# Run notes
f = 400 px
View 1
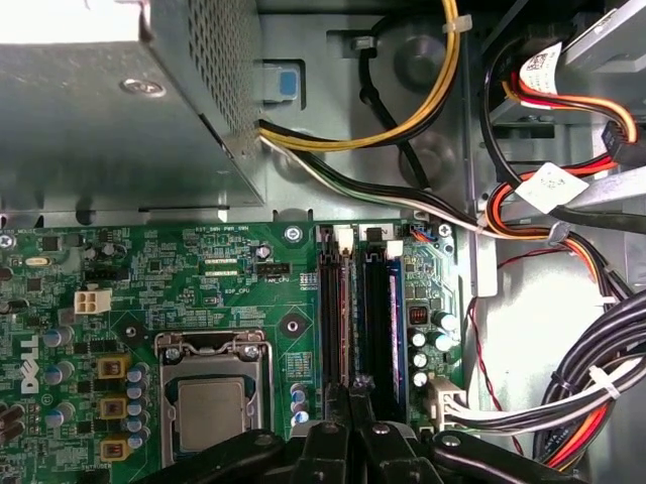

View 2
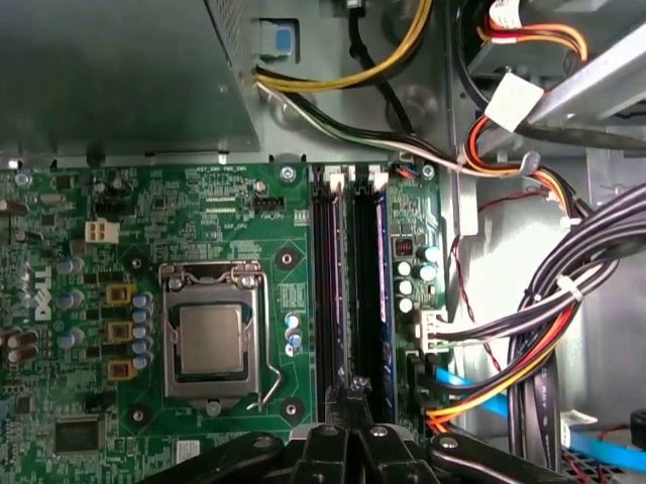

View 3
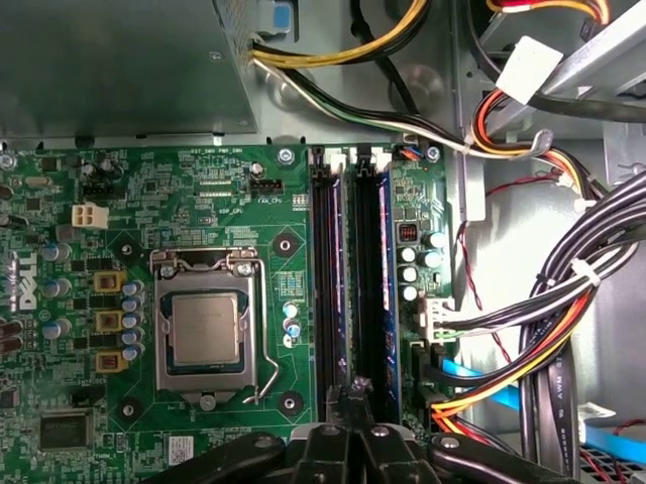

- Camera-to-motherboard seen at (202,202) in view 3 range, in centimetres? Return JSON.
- {"value_cm": 19.2}
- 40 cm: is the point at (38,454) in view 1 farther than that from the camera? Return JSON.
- {"value": false}
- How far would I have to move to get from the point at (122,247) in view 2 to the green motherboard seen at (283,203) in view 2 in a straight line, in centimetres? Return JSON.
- {"value_cm": 8.3}
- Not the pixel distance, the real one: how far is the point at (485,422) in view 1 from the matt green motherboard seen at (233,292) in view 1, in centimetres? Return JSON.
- {"value_cm": 12.0}
